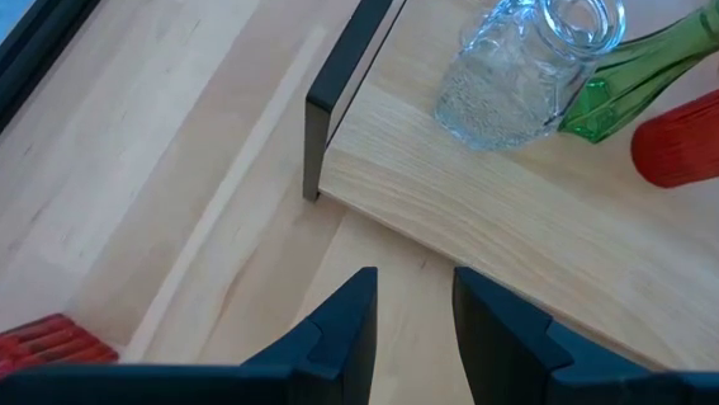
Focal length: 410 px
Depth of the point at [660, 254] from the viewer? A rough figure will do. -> Close to 31 cm.
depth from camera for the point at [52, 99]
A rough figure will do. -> About 31 cm.
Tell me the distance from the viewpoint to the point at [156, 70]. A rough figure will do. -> 32 cm from the camera.
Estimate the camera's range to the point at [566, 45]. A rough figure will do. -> That's 18 cm.
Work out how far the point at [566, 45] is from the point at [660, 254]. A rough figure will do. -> My estimate is 23 cm.
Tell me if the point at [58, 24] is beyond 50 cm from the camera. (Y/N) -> N
